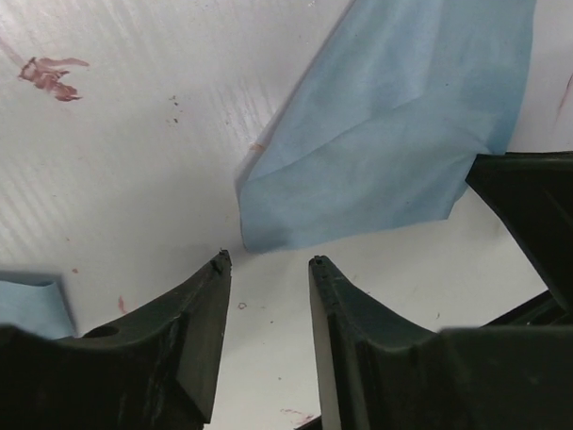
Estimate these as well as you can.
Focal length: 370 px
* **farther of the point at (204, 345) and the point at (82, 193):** the point at (82, 193)
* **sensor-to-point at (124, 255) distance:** 14 cm
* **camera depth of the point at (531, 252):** 16 cm
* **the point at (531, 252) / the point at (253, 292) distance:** 13 cm
